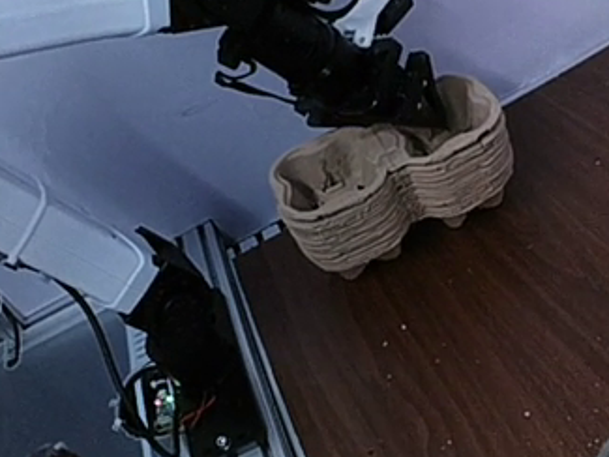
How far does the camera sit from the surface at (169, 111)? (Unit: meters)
0.665 m.
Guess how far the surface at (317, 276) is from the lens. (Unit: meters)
0.635 m.
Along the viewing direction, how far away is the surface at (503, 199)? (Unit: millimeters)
603 mm.
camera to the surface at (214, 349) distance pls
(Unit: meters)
0.553 m.
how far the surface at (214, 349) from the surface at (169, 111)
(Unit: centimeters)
26.5 cm.
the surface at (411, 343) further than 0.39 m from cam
Yep.
